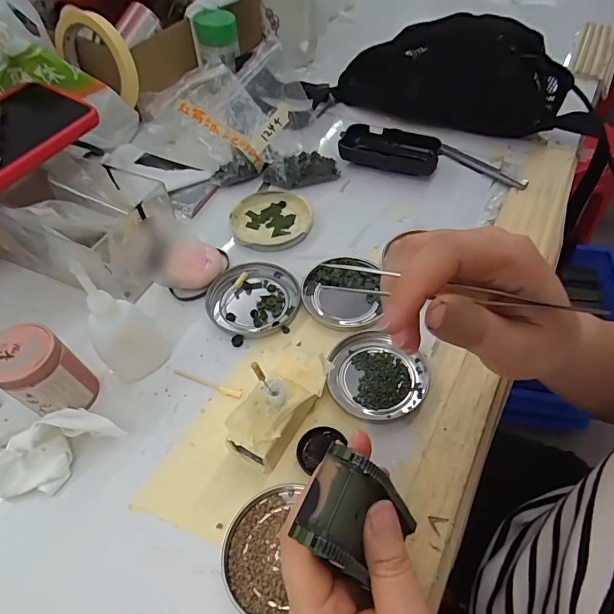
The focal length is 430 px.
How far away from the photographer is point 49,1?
1.999 feet

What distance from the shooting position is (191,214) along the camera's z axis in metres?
0.461

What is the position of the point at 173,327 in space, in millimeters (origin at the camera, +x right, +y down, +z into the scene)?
(-113, 19, 376)

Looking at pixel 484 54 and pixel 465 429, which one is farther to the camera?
pixel 484 54

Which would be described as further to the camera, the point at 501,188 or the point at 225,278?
the point at 501,188

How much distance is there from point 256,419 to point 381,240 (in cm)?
22.7

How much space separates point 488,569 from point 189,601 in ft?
0.778

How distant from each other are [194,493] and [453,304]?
22.1 cm

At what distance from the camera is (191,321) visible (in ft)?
1.233

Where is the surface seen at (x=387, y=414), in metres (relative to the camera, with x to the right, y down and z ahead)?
(0.060, 0.080, 0.310)

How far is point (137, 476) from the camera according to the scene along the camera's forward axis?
29.7 centimetres

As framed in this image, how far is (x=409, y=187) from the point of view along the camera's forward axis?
0.480 meters

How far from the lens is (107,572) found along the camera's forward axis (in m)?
0.262

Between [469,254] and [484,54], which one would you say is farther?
[484,54]

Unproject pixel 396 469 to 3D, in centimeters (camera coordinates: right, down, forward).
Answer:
(6.3, 11.3, 28.5)

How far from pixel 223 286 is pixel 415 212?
21.3 centimetres

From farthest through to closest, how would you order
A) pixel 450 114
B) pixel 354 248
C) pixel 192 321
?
pixel 450 114
pixel 354 248
pixel 192 321

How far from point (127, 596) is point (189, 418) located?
0.115m

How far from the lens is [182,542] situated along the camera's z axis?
0.268 m

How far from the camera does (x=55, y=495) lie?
0.292m

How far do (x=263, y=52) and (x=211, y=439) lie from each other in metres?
0.356

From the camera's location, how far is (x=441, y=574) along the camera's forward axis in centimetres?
24.5

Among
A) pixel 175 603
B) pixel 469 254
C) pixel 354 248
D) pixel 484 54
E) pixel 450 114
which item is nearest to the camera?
pixel 469 254
